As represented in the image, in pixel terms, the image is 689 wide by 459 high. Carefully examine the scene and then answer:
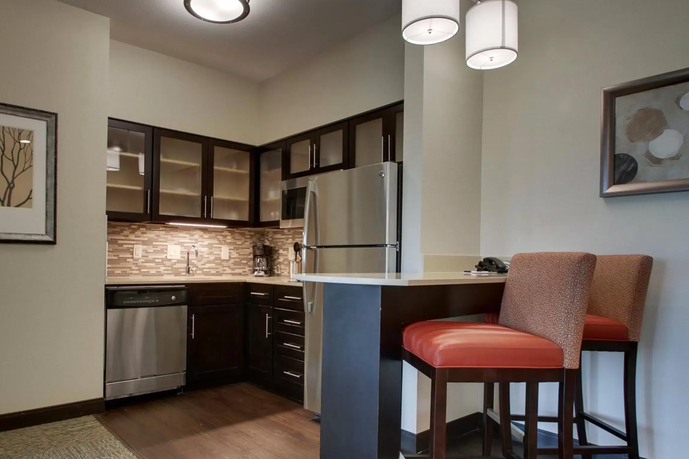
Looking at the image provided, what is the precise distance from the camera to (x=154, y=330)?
329 cm

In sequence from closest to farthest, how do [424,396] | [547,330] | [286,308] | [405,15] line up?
1. [547,330]
2. [405,15]
3. [424,396]
4. [286,308]

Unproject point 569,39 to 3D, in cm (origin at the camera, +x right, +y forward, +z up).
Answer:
(129, 280, 109)

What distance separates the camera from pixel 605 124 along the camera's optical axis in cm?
260

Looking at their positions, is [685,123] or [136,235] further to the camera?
[136,235]

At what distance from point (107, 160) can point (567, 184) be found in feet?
10.1

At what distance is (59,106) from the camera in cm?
295

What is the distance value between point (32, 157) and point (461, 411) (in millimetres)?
3123

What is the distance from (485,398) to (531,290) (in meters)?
0.81

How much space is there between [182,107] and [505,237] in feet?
9.28

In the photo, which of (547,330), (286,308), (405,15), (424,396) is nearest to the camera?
(547,330)

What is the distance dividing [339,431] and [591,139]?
6.86 ft

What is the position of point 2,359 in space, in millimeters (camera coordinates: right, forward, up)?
(-2083, 2652, -792)

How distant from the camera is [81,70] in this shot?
10.0ft

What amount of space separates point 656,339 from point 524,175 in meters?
1.13

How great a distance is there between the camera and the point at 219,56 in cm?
392

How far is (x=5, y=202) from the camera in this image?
2697 mm

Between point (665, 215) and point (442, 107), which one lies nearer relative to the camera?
point (665, 215)

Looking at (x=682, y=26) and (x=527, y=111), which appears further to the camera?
(x=527, y=111)

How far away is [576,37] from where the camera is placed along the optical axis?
9.10ft

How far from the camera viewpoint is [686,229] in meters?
2.34

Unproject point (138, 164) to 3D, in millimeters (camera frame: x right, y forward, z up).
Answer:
(-1650, 3603, 521)

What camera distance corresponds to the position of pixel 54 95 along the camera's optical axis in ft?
9.61
